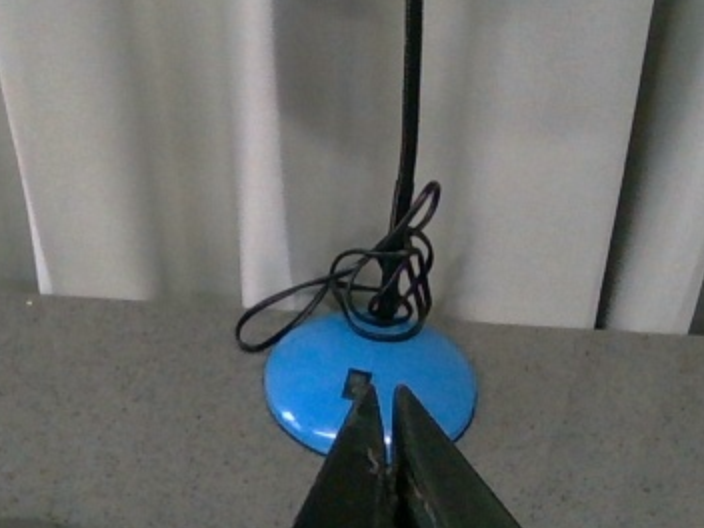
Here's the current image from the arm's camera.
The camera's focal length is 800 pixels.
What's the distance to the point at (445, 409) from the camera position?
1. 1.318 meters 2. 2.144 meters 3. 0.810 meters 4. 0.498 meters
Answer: 4
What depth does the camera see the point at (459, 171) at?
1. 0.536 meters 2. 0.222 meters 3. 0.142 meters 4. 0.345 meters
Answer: 1
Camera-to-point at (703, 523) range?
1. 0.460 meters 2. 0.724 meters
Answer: 1
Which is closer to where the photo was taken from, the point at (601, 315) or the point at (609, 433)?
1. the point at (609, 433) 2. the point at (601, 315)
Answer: 1
